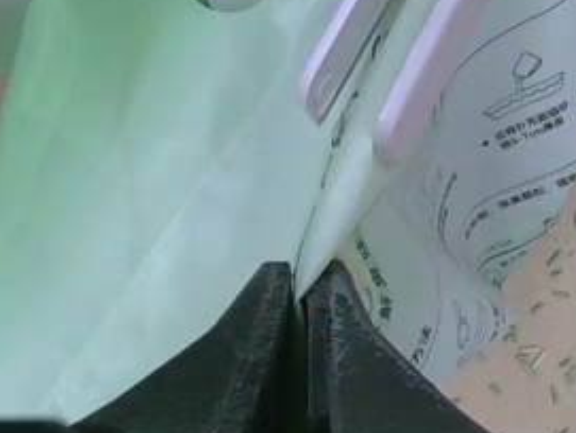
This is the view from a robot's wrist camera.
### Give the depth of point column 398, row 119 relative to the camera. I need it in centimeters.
12.6 cm

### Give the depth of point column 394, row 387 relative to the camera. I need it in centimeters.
9.1 cm

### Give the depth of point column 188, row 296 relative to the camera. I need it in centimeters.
16.5 cm

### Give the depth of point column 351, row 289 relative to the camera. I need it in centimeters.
13.4 cm

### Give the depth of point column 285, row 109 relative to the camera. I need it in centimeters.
15.8 cm

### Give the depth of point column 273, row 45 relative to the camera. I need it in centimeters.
16.2 cm

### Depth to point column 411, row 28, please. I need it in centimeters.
13.2 cm

